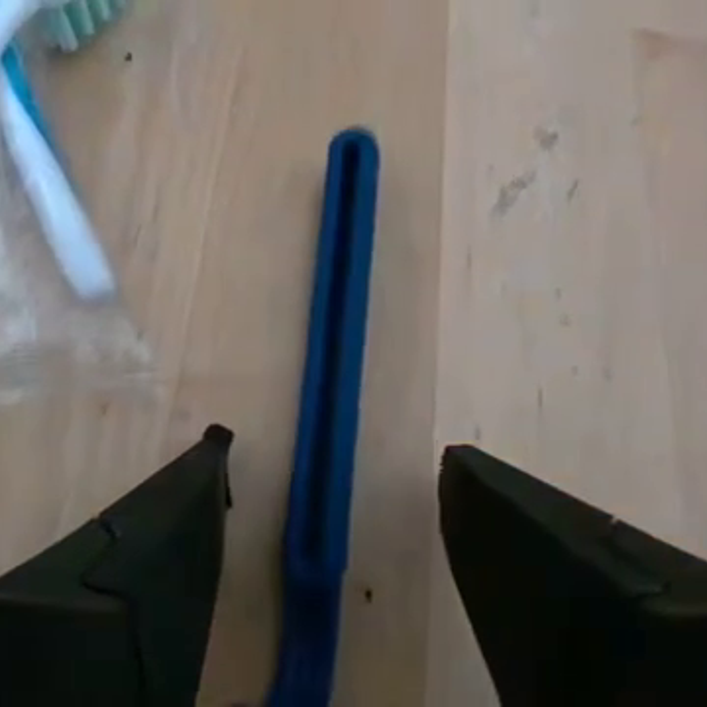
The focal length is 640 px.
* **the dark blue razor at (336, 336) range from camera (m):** 0.098
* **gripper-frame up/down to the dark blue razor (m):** 0.024 up
